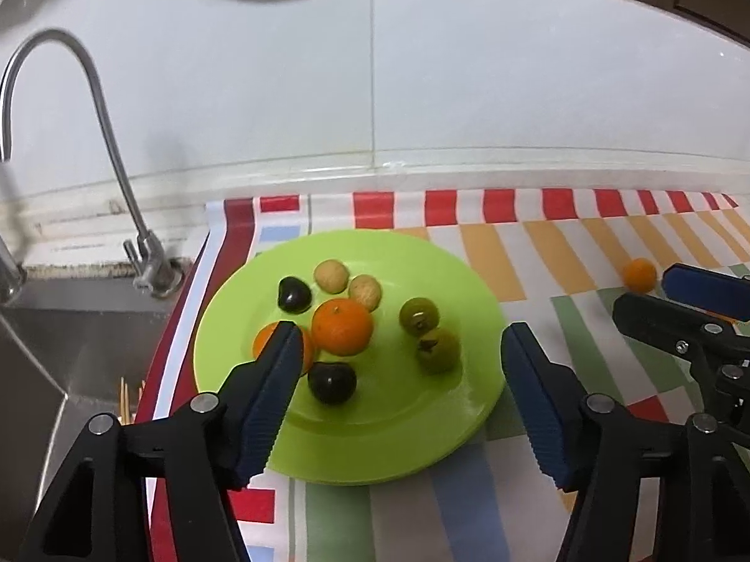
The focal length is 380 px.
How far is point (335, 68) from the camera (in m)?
0.321
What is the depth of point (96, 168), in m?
0.330
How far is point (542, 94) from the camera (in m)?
0.361
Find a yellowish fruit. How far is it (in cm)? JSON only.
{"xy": [363, 290], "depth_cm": 27.5}
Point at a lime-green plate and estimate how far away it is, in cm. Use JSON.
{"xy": [404, 418], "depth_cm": 20.9}
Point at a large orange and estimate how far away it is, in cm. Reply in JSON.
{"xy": [342, 323], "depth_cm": 23.8}
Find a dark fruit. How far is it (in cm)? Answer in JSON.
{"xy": [332, 379], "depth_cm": 21.1}
